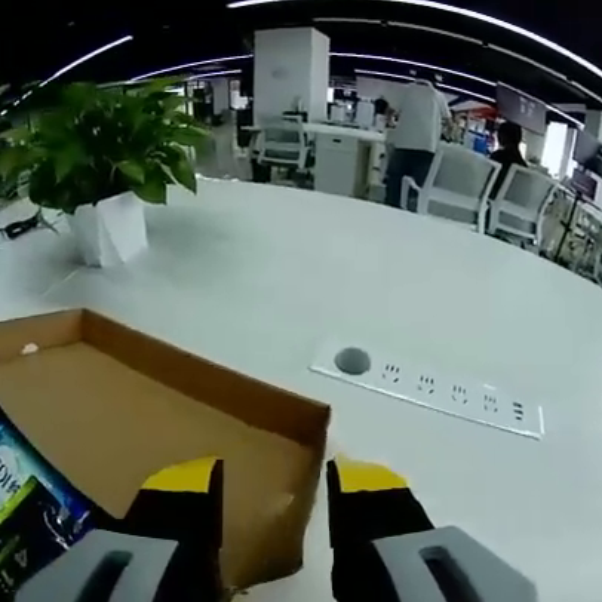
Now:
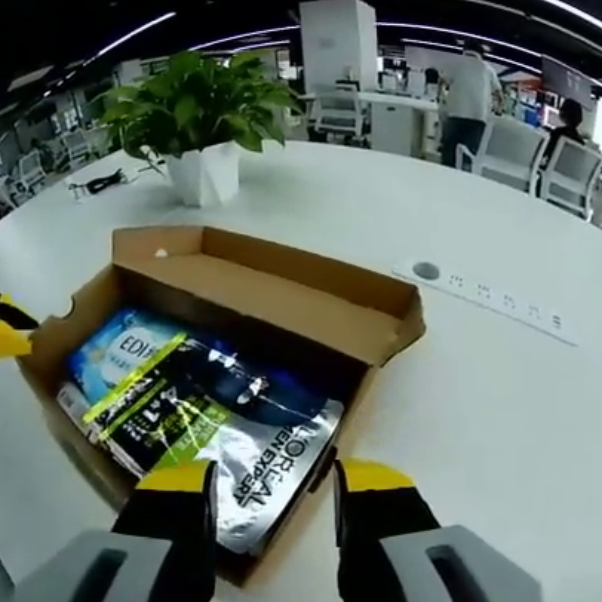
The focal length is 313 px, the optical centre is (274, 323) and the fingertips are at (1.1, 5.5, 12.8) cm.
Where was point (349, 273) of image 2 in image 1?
[246, 390]
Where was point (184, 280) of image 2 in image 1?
[48, 396]
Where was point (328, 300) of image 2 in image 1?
[220, 421]
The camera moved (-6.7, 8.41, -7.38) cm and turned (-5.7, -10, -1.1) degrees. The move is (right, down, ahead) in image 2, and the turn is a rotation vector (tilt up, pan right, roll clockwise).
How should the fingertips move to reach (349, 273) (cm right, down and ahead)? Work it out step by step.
Match in image 1: (246, 390)
Lens distortion: small
Without the rotation = (246, 390) rotated by (5.7, 10, 1.1) degrees = (300, 358)
Disparity in y = 358 - 273 = 85 px
Pixels from centre = 358 - 323 = 35 px
Depth = (focal length · move down - pixels from centre · move ahead) / disparity = (313 · 8.41 - 35 · (-7.38)) / 85 = (2632.33 - (-258.3)) / 85 = 2890.63 / 85 = 34.0 cm
Right of the camera ≈ 8.3 cm
Down from the camera ≈ -5.6 cm
Offset = (right, down, depth) - fingertips = (8.3, -5.6, 34.0) - (1.1, 5.5, 12.8) = (7.2, -11.1, 21.2) cm
Between the fingers? no
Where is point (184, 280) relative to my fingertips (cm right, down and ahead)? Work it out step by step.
Match in image 1: (48, 396)
Lens distortion: too large to triangulate
Depth by eye ≈ 30.3 cm
Right of the camera ≈ -9.0 cm
Down from the camera ≈ -4.3 cm
Offset = (right, down, depth) - fingertips = (-9.0, -4.3, 30.3) - (1.1, 5.5, 12.8) = (-10.1, -9.8, 17.5) cm
Between the fingers? no
